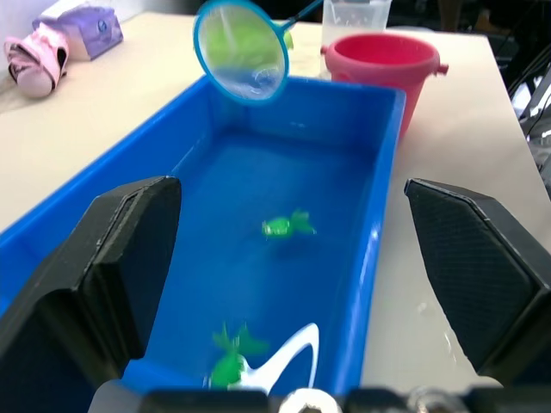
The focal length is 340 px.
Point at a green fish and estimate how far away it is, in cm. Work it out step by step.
Location: (280, 227)
Endpoints: (261, 227), (307, 221)
Size in the image = √((307 - 261)² + (227 - 221)²) = 46 px
Real size ≈ 3.5 cm
Depth = focal length × real size / size in the image = 340 × 3.5 / 46 = 25.9 cm
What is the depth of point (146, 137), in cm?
25.4
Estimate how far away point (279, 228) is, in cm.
25.0
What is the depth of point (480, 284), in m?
0.067
